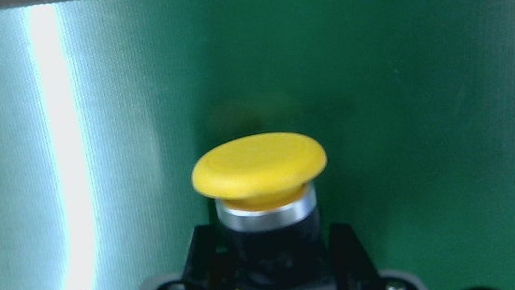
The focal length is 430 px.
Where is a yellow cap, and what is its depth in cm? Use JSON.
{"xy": [259, 173], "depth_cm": 12.4}
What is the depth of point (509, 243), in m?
0.160
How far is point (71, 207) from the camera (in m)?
0.159
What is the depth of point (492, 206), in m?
0.157
